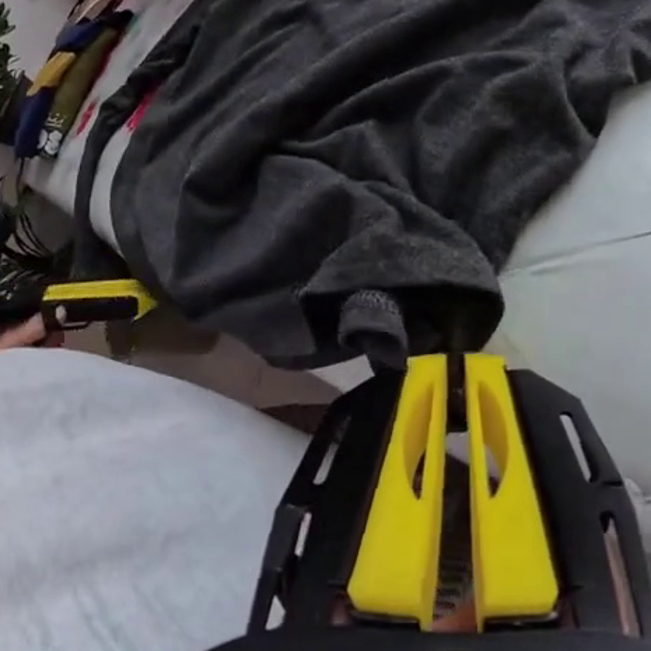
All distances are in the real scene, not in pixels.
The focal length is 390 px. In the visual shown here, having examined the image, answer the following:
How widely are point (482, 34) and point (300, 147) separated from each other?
143 mm

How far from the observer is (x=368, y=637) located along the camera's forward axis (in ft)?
0.146

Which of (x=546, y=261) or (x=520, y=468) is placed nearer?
(x=520, y=468)

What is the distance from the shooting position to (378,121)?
235 millimetres

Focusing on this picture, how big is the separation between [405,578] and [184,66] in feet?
1.932

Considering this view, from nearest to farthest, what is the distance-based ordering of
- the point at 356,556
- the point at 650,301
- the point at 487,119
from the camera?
the point at 356,556, the point at 650,301, the point at 487,119

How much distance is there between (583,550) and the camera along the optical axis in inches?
1.98

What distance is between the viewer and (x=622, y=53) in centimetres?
15.1

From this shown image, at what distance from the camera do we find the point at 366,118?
9.42 inches

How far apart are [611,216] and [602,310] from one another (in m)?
0.051

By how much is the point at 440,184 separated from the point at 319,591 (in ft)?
0.658

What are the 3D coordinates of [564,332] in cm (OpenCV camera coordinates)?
(11.7, 0.1, 16.8)

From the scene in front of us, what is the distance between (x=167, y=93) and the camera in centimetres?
46.1

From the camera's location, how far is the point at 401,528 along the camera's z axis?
0.065 m

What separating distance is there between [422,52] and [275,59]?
0.509 ft

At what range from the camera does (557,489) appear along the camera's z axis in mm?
63

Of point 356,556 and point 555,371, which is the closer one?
point 356,556

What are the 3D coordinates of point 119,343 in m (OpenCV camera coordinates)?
(-0.898, 0.059, 1.633)

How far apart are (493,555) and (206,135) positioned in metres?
0.411

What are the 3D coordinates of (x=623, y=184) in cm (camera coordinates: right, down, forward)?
(15.0, -8.0, 15.9)

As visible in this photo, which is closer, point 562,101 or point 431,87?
point 562,101

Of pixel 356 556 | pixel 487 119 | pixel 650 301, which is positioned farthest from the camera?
pixel 487 119

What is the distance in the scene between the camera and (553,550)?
5.3 cm
